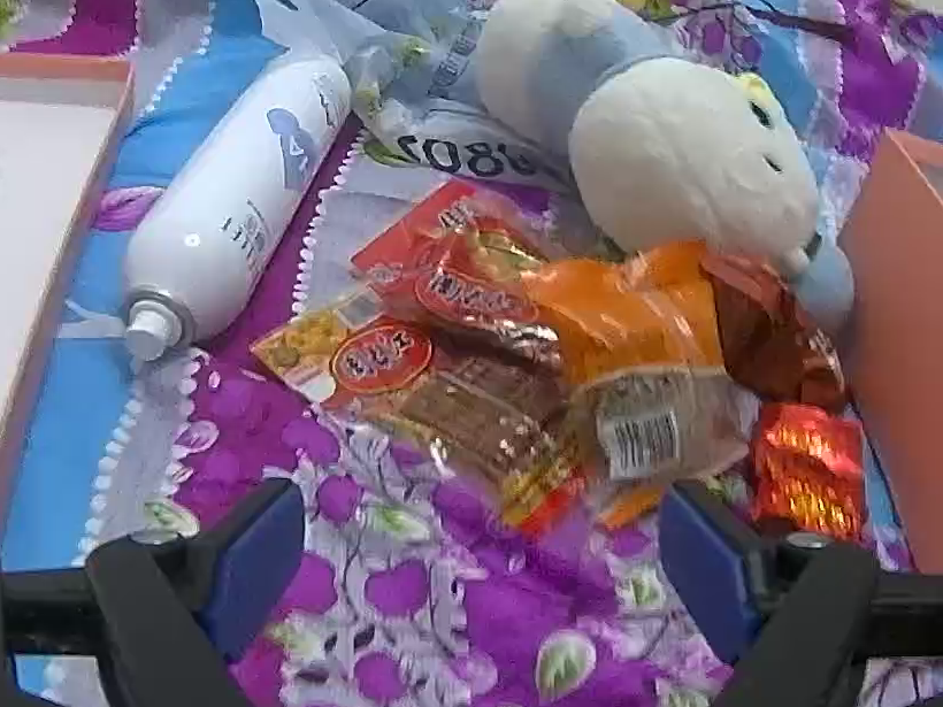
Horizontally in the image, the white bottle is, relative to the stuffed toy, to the left.
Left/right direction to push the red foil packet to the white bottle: left.
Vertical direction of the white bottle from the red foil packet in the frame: up
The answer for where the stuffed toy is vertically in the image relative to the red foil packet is up.
